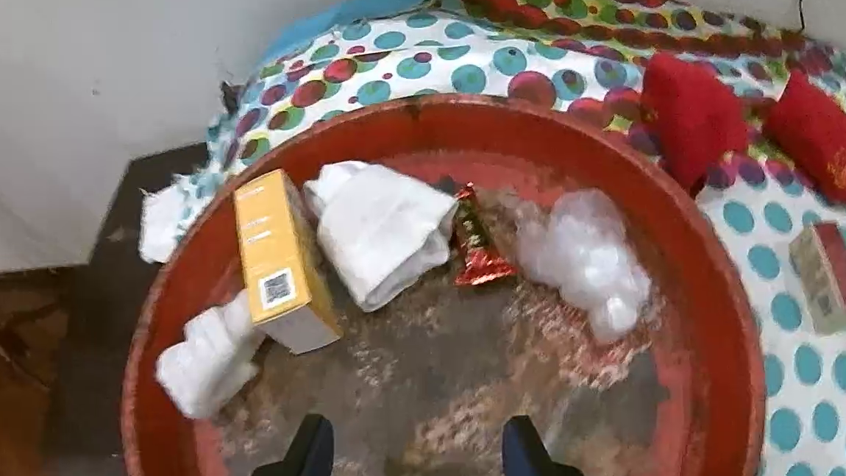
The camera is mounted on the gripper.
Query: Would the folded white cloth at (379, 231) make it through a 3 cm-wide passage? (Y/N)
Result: N
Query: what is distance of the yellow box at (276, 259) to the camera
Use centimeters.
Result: 20.8 cm
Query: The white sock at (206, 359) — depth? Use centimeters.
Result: 20.6 cm
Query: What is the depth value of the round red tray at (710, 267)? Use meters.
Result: 0.187 m
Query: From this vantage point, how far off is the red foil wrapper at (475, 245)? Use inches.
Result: 9.0 in
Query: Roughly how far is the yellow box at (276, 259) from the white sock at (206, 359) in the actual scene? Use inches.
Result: 2.4 in
